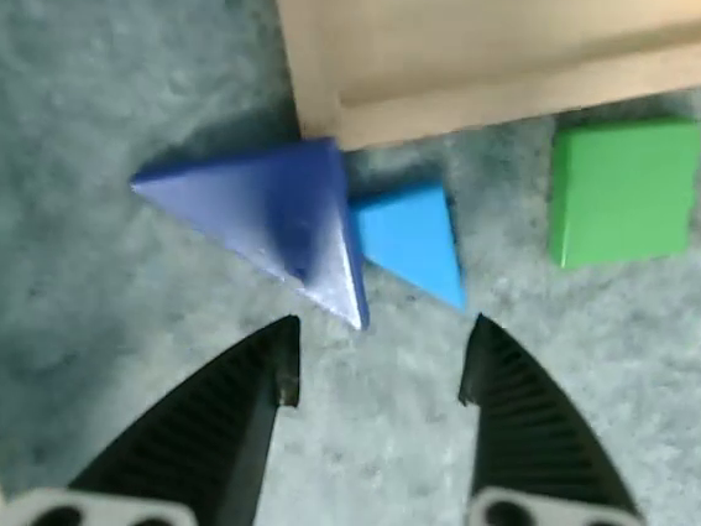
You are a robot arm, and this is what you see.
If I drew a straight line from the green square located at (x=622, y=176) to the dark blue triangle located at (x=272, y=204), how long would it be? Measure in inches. ~3.5 inches
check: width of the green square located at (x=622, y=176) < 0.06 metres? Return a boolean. True
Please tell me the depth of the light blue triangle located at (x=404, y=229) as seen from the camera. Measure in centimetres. The depth is 14.0 centimetres.
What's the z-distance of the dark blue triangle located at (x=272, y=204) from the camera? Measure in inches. Estimated at 5.1 inches.
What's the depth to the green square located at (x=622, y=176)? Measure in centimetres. Estimated at 14.1 centimetres.
